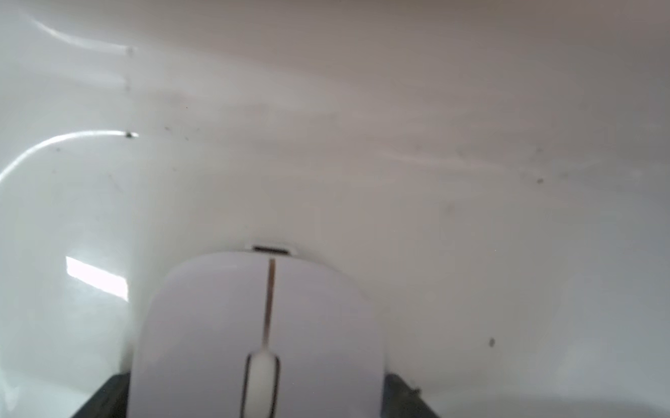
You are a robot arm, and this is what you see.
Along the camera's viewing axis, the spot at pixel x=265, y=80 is 0.073 m out.
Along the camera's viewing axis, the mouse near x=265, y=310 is 0.074 m out.
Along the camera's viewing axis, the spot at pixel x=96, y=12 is 0.059 m out.
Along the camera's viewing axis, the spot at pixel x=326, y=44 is 0.074 m out.
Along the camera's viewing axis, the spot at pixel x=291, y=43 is 0.072 m out.
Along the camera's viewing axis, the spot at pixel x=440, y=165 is 0.087 m out.
